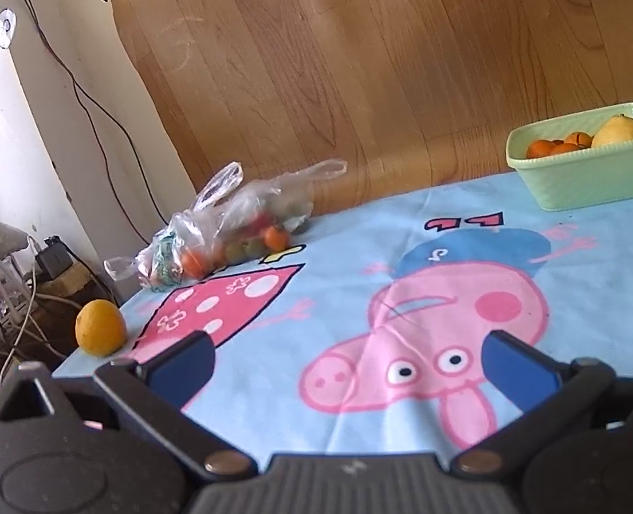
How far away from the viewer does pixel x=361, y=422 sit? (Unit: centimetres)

21.4 centimetres

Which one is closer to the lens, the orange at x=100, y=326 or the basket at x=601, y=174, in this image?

the basket

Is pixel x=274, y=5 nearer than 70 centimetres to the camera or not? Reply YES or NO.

YES

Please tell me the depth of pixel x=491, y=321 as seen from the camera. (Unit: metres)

0.239 metres

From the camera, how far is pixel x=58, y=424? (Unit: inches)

2.5 inches

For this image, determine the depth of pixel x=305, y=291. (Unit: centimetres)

37.8 centimetres

